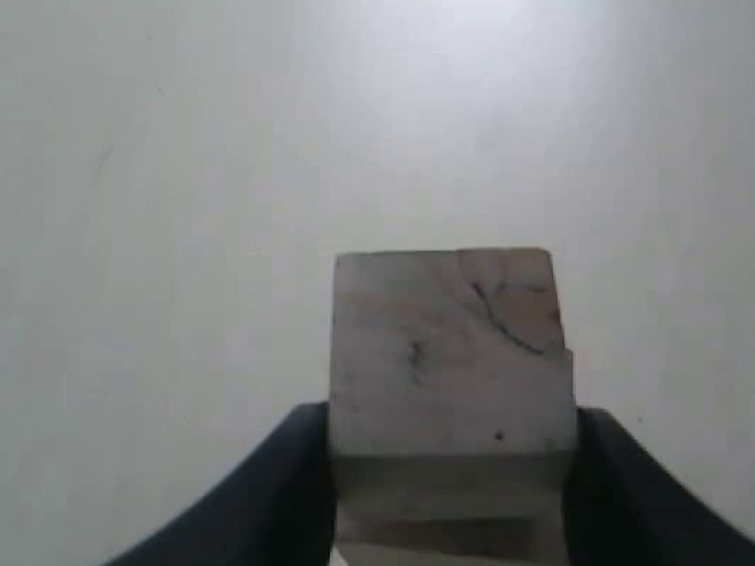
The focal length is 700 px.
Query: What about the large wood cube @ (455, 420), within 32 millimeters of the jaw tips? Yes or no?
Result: yes
